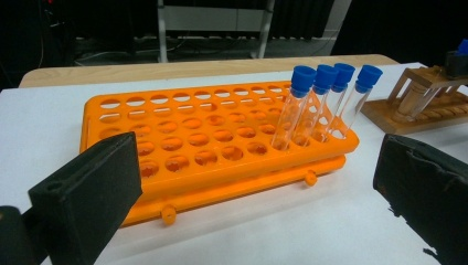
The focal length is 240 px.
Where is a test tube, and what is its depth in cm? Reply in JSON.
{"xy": [305, 73], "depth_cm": 16.8}
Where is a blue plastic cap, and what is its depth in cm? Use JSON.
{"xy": [369, 74], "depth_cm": 19.1}
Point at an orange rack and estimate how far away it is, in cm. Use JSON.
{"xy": [202, 127], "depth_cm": 21.7}
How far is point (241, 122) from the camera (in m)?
0.236
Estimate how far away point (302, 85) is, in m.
0.170
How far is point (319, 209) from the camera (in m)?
0.224
